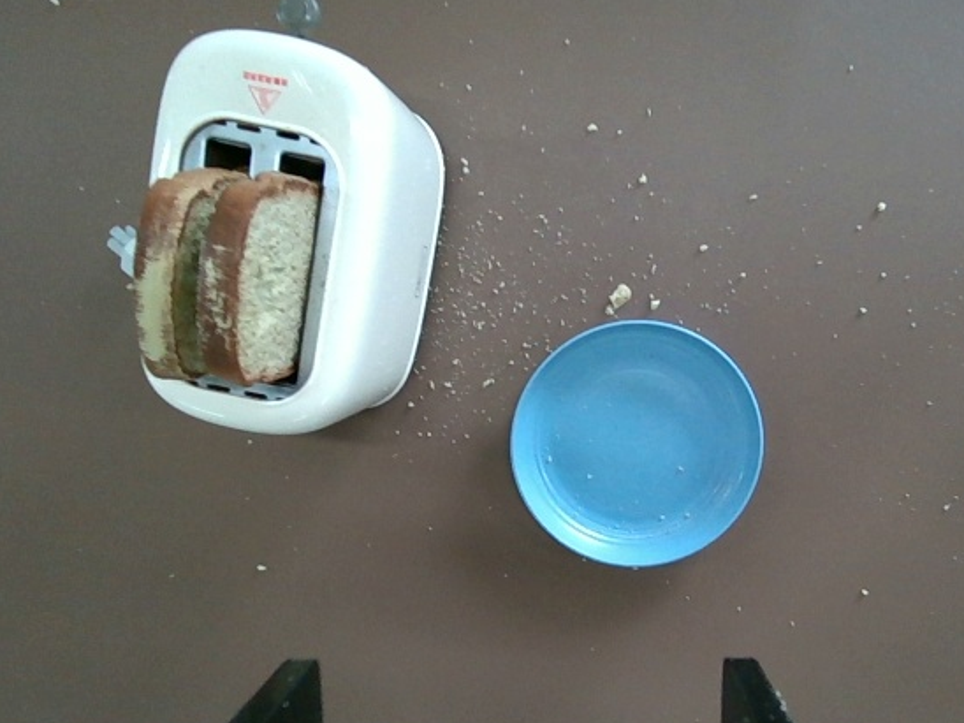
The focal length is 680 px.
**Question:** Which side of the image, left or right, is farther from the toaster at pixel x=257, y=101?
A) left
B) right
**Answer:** B

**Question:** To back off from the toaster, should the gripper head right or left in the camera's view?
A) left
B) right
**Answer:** B

